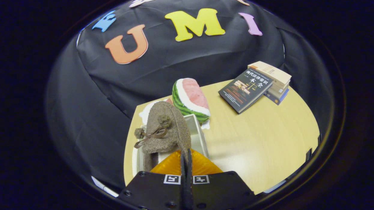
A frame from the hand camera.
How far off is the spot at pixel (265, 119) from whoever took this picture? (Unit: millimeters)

Its depth is about 333 millimeters.

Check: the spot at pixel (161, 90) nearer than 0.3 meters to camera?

no

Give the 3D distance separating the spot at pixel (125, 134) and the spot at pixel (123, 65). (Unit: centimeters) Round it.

Close to 73 centimeters.

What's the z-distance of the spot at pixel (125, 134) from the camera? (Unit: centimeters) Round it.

Roughly 78 centimeters.

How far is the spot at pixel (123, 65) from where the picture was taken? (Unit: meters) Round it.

It's roughly 0.53 meters from the lens.

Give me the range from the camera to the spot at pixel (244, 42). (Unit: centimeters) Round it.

Depth: 47 centimeters.

